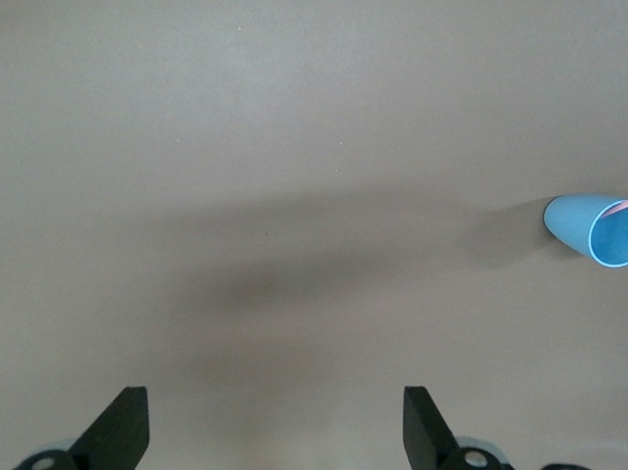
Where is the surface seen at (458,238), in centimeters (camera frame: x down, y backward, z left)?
(0.4, -57.5, -19.1)

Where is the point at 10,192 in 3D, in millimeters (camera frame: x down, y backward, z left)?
(-50, -503, 361)

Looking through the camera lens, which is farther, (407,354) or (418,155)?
(407,354)

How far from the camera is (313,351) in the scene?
60.1 centimetres

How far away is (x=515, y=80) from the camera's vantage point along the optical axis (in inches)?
20.65

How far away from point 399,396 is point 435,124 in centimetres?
38.8

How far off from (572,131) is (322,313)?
39.6cm

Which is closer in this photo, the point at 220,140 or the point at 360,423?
the point at 220,140

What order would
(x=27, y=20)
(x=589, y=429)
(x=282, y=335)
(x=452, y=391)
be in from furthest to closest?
(x=589, y=429) > (x=452, y=391) > (x=282, y=335) > (x=27, y=20)

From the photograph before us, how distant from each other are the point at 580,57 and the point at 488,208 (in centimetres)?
20.7

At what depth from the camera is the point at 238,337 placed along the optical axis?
585 mm

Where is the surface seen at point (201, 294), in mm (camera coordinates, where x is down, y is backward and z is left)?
(77, -563, 147)

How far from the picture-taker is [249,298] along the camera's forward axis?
1.872 feet

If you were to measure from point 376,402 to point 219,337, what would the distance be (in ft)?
0.814

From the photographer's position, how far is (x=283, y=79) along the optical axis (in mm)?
498

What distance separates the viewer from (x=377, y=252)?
0.570m

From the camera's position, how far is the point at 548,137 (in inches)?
21.61

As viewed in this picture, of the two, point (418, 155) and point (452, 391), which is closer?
point (418, 155)

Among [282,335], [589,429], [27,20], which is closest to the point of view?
[27,20]

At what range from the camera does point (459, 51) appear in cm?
50.8

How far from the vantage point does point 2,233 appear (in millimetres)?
516

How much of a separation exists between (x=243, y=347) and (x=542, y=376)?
0.446 meters

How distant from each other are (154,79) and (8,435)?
0.534 m
